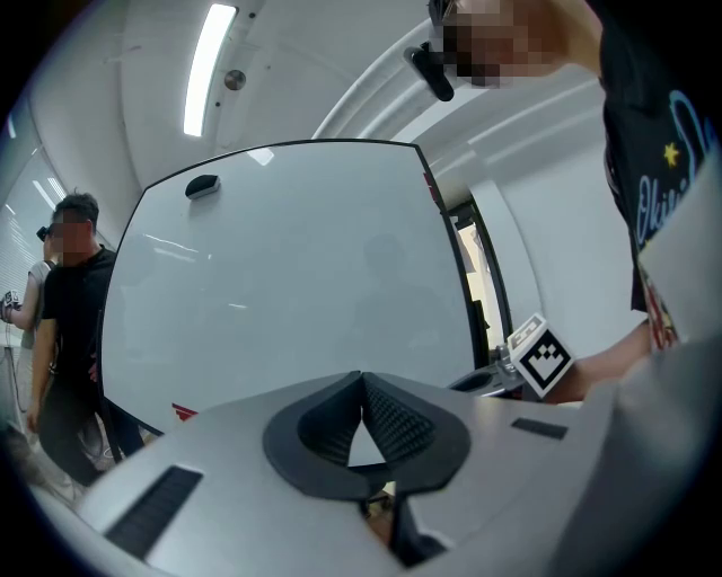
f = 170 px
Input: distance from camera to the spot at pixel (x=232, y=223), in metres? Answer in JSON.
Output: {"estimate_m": 0.359}
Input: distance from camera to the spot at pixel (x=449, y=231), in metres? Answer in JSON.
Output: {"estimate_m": 0.400}
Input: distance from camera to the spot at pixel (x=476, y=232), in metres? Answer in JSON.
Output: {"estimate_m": 0.839}
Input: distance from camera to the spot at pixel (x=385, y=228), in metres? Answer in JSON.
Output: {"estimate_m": 0.385}
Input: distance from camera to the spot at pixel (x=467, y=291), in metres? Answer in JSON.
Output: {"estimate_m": 0.359}
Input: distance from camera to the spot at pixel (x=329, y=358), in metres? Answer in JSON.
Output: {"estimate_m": 0.306}
